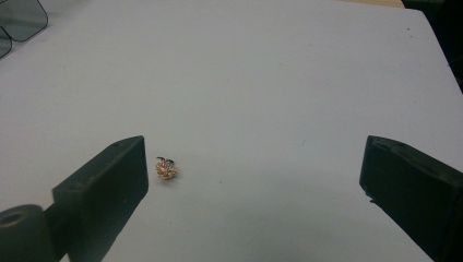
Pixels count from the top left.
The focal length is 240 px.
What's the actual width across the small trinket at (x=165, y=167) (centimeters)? It measures about 1.3 cm.
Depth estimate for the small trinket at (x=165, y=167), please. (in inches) The depth is 6.7 in.
